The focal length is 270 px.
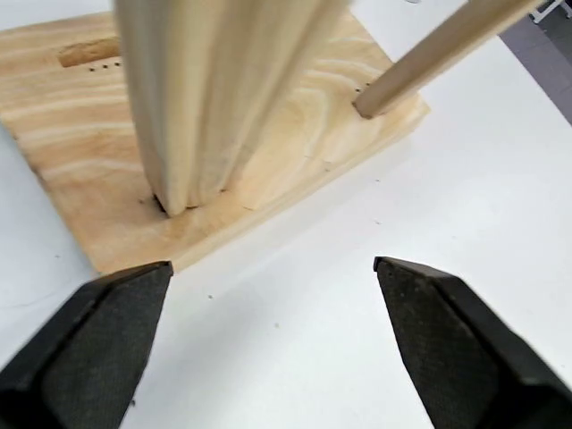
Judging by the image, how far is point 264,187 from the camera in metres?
0.148

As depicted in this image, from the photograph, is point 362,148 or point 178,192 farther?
point 362,148

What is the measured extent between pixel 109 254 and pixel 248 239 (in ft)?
0.216

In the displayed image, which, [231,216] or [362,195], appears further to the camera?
[362,195]

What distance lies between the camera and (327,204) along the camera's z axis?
175 millimetres

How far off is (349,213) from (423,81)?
8.4 cm

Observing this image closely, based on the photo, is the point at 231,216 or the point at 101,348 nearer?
the point at 101,348

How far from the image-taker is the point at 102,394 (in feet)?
0.205

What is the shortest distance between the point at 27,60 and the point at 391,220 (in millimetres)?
222

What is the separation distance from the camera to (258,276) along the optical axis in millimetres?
146

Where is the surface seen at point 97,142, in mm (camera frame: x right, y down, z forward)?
(-86, -45, 128)

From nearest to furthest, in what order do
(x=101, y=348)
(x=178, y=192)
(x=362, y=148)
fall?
(x=101, y=348), (x=178, y=192), (x=362, y=148)

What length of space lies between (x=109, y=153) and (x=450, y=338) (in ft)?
0.492

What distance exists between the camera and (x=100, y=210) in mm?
120

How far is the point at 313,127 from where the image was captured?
0.171 meters

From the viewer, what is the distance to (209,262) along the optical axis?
0.142 m

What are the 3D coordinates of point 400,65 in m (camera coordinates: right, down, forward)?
(0.068, -0.098, 0.155)

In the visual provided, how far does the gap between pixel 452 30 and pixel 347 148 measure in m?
0.073

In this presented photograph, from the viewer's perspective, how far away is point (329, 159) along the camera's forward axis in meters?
0.167

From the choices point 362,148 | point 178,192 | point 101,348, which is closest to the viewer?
point 101,348

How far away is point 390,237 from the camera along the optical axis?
0.181 meters

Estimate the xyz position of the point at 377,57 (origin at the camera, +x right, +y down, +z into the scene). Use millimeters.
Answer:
(73, -137, 206)

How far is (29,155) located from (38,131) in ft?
0.042
